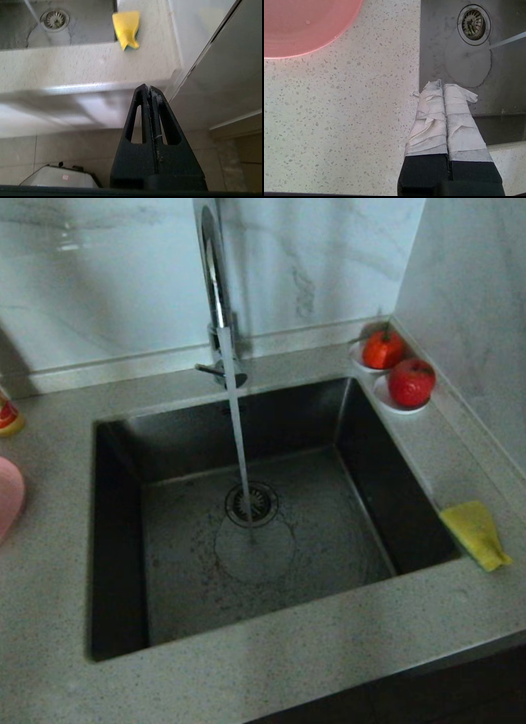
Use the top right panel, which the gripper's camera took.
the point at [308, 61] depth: 248 mm
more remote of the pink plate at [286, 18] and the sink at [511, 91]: the sink
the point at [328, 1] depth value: 239 mm
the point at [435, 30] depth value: 521 mm
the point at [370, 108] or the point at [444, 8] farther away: the point at [444, 8]
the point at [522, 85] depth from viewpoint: 609 mm
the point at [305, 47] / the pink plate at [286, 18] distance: 44 mm
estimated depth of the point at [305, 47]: 221 mm
